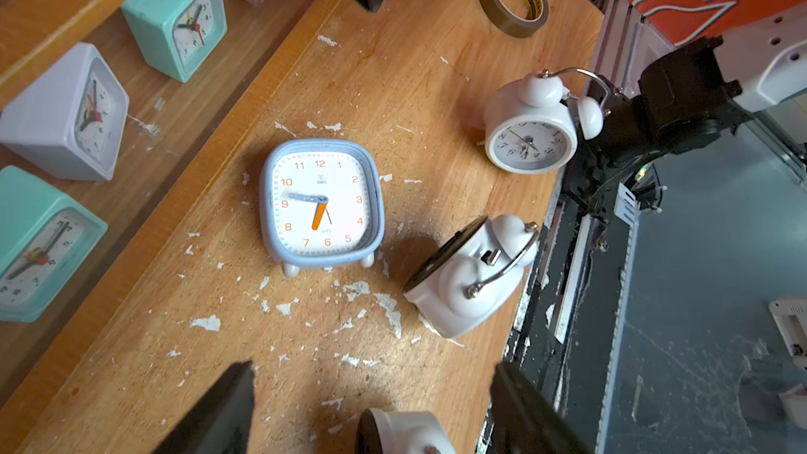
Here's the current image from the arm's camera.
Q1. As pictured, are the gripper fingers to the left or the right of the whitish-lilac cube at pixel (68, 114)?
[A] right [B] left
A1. [A]

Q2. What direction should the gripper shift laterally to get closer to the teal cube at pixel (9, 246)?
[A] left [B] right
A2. [A]

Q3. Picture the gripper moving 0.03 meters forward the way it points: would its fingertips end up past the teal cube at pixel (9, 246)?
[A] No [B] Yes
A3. [A]

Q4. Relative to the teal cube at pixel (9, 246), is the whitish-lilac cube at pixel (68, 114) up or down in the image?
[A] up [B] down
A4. [A]

